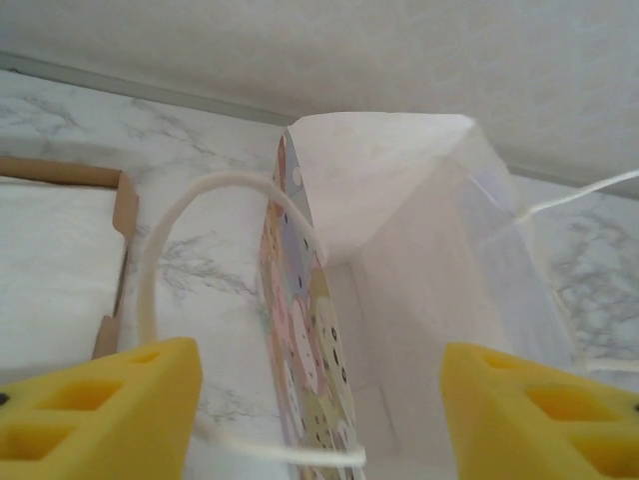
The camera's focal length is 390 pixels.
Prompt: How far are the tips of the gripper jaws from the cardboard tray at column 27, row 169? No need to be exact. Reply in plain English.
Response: Around 42 cm to the cardboard tray.

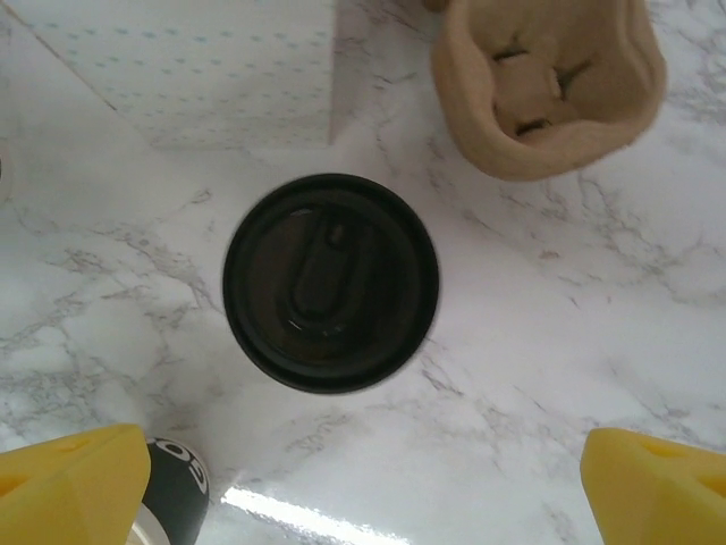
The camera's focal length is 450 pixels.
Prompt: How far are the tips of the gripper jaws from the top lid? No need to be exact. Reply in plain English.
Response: Around 8 cm to the top lid.

